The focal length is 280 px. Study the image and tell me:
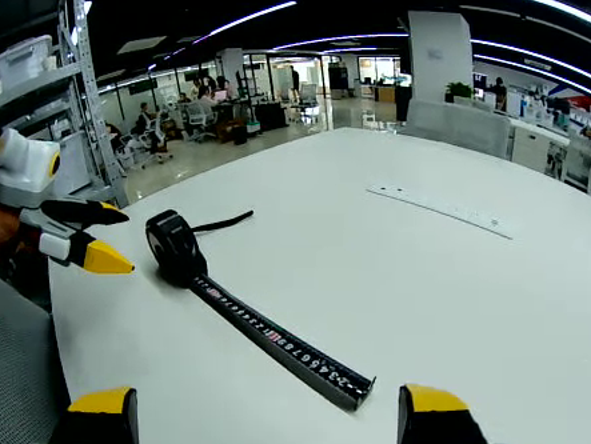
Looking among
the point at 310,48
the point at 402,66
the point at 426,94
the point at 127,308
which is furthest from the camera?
the point at 310,48

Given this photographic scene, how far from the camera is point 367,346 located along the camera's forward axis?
23.4cm

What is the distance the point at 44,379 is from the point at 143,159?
4654mm

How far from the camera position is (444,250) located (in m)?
0.354

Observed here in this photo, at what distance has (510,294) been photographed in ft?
0.872

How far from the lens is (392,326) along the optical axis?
9.94 inches

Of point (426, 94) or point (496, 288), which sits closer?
point (496, 288)

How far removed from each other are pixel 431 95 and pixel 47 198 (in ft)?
17.961

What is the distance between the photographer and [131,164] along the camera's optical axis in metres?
3.922

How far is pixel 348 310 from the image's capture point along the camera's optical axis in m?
0.277

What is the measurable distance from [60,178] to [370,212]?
1219 mm

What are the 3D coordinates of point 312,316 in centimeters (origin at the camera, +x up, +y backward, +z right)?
(-9.5, -27.3, 1.8)

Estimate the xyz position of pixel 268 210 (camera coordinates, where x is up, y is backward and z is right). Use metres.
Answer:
(0.021, -0.497, -0.047)

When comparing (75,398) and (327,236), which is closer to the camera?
(75,398)

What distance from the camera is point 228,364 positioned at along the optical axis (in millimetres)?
224

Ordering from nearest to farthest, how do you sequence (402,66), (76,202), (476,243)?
(76,202) → (476,243) → (402,66)

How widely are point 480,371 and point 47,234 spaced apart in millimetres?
418

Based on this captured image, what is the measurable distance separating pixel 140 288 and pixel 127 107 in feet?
20.700

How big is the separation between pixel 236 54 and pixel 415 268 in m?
6.513

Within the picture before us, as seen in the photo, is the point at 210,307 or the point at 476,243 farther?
the point at 476,243

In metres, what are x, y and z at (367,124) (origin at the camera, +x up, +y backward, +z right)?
(1.733, -4.670, 1.279)

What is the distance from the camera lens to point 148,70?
5.025 metres

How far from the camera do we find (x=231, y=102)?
4874mm
